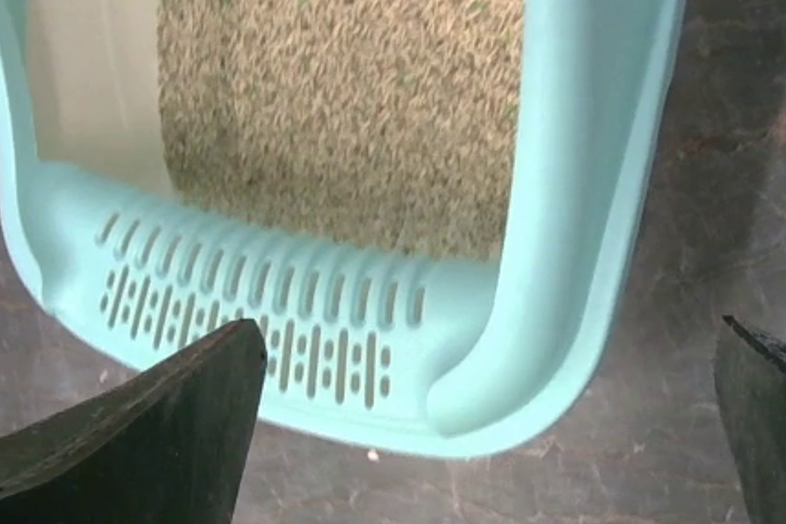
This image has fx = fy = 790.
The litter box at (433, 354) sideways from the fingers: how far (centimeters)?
Around 2.3 cm to the left.
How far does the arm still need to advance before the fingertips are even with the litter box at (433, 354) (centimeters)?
Approx. 8.8 cm.
